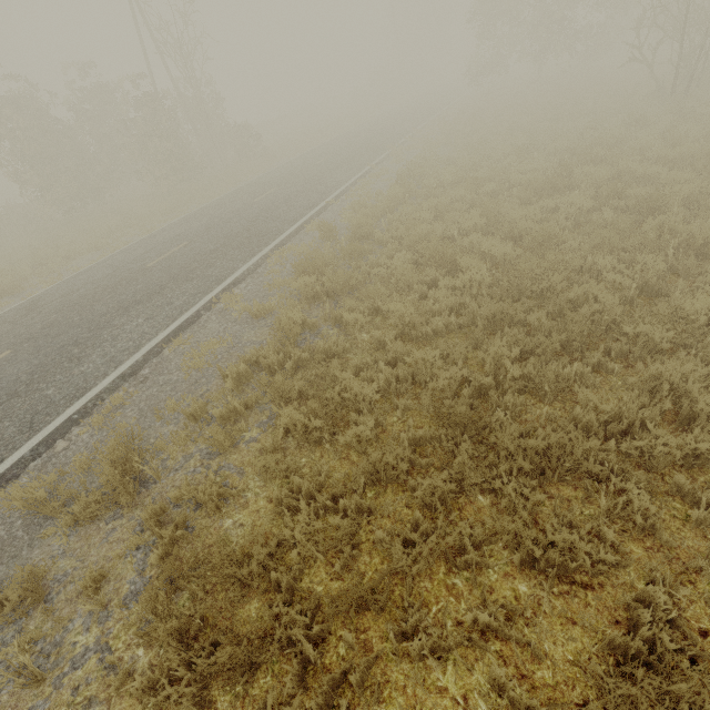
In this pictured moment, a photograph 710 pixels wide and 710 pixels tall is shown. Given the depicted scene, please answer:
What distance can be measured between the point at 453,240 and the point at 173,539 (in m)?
8.25

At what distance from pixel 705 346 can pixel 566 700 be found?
4321mm

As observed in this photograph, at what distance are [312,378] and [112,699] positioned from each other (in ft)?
12.7

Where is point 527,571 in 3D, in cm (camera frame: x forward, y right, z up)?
(320, 156, -196)

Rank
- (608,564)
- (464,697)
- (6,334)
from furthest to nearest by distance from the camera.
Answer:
1. (6,334)
2. (608,564)
3. (464,697)

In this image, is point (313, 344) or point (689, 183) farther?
point (689, 183)

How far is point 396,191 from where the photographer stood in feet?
36.1

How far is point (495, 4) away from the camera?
79.6 feet

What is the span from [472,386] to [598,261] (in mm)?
3781

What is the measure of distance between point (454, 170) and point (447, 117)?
16.2m

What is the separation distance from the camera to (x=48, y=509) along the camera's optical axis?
14.2 feet

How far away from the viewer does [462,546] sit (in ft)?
10.9

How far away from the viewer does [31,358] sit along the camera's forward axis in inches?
295

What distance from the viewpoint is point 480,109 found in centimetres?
2267

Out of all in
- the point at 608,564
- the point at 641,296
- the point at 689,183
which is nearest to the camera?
the point at 608,564

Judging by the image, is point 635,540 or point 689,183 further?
point 689,183

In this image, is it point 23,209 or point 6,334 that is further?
point 23,209

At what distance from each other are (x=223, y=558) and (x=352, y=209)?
35.4 ft

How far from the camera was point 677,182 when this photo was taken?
8172mm

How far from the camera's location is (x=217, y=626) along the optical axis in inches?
121

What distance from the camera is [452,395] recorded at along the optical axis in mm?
4859

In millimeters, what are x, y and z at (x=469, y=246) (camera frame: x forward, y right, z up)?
(7918, 2561, 2413)
